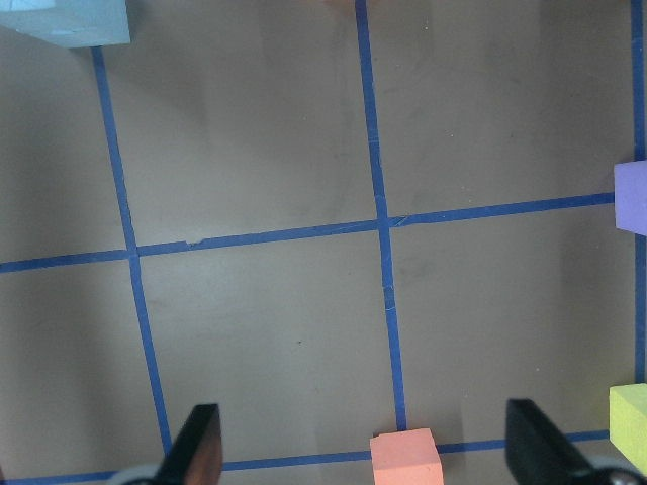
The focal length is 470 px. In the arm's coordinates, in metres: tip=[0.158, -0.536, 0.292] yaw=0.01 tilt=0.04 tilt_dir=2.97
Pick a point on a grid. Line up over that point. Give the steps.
Grid: pixel (382, 222)
Spot straight below the gripper: (352, 270)
Gap right in the picture ~ 0.029 m
Gap up in the picture ~ 0.046 m
Picture right, in the arm's axes = (cos(yaw), sin(yaw)) = (cos(0.01), sin(0.01)) = (1.000, 0.010)
Picture up, in the arm's axes = (-sin(yaw), cos(yaw)) = (-0.010, 1.000)
Move = gap right * picture right + gap up * picture up = 0.029 * (1.000, 0.010) + 0.046 * (-0.010, 1.000) = (0.029, 0.046) m
Target = tip + move = (0.158, -0.536) + (0.029, 0.046) = (0.187, -0.490) m
Length of the move = sqrt(0.029**2 + 0.046**2) = 0.054 m
Lined up before the move (within 0.02 m)? 0.054 >= 0.02, so no
